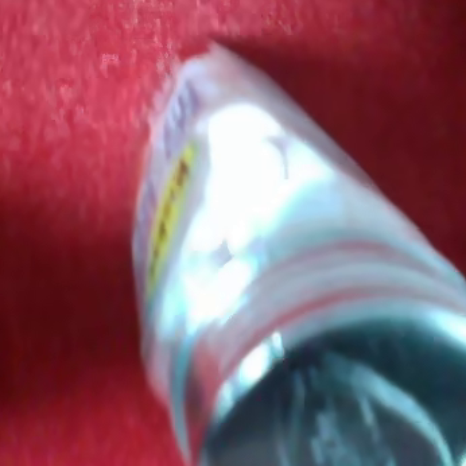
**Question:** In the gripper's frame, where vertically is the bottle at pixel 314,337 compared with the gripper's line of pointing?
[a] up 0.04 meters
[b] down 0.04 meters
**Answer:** a

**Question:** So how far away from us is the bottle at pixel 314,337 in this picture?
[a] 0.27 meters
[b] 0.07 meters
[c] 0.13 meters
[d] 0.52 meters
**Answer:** b

